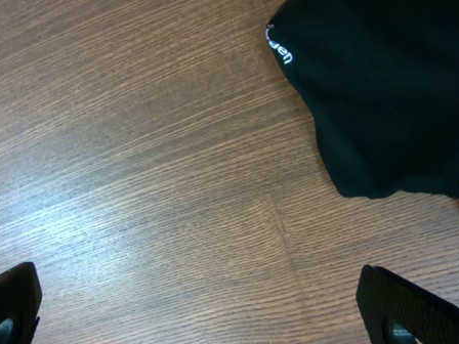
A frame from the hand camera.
Relative to the jaws, the side-to-side position of the small white logo is 5.1 centimetres right.
For the fingers to line up with the black garment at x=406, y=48, the hand should shift 11.7 centimetres right.
To be level with the black garment, the gripper must still advance 13.2 centimetres.
The vertical component of the black garment's offset from the gripper axis, in the wrist image, is 5.0 centimetres up.
In camera coordinates, the small white logo has a depth of 21.1 centimetres.
